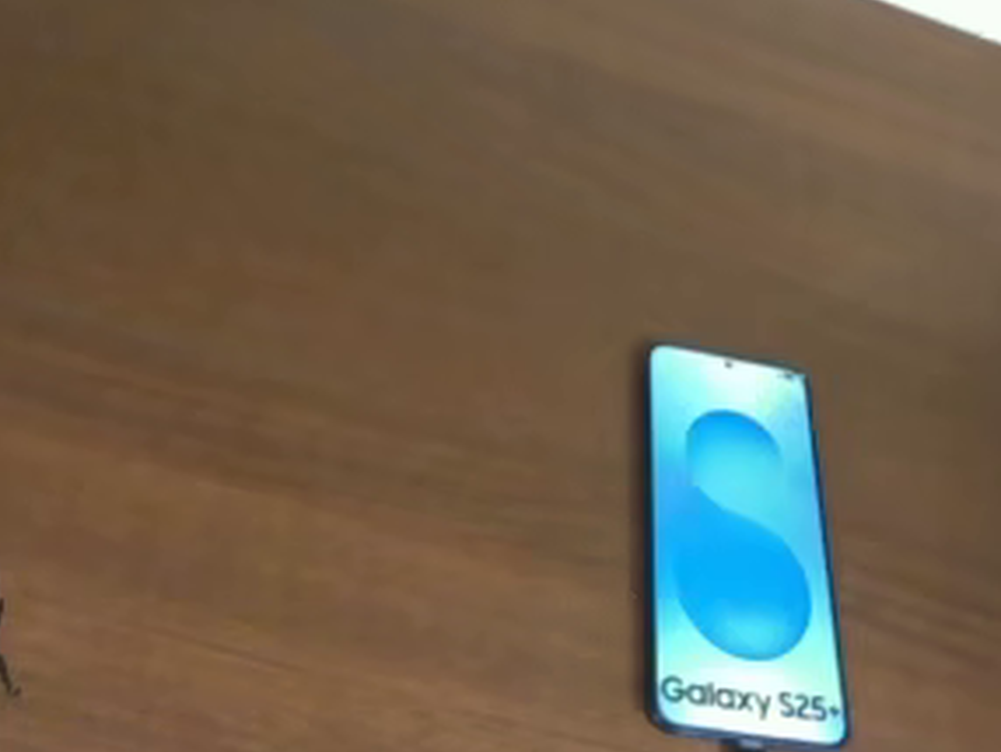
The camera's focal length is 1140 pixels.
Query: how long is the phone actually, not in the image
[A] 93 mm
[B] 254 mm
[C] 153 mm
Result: C
